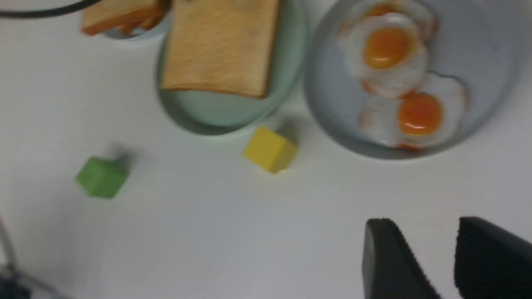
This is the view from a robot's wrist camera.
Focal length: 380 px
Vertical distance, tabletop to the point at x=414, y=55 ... 16 millimetres
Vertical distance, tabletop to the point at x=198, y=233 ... 0 millimetres
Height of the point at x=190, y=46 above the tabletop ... 40 millimetres
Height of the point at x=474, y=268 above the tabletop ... 225 millimetres
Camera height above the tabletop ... 348 millimetres
